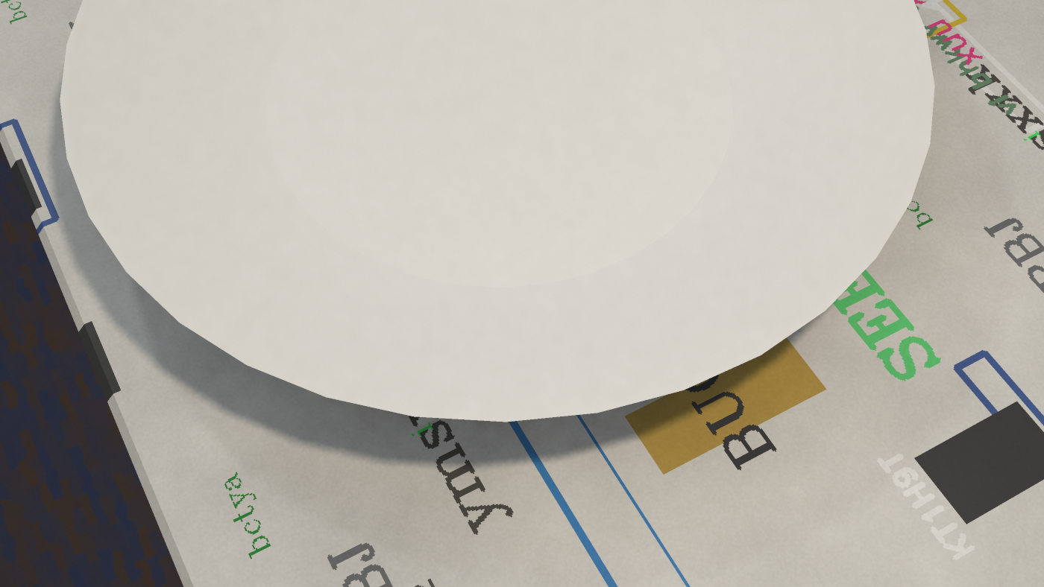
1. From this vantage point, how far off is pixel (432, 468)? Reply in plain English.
Around 27.0 centimetres.
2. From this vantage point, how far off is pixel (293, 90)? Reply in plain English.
Around 32.5 centimetres.
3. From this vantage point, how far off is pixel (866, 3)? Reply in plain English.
Around 31.9 centimetres.
